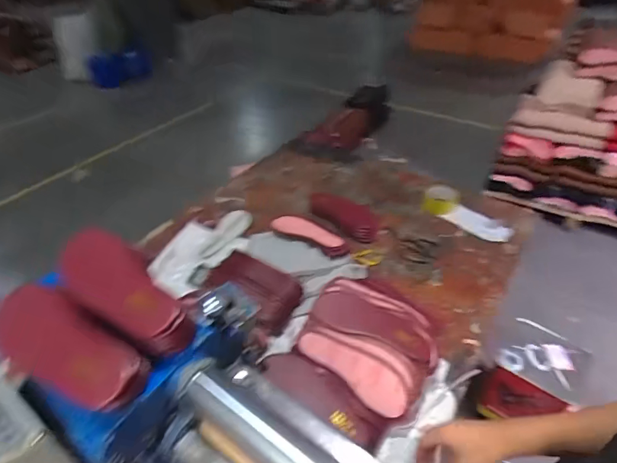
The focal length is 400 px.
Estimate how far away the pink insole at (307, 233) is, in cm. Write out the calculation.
Edge pixels: (271, 221), (344, 244)
Actual size ≈ 21.5 cm
Apparent size = sqrt((344 - 271)^2 + (244 - 221)^2) = 77 px
Depth = focal length * actual size / apparent size = 400 * 21.5 / 77 = 111.7 cm
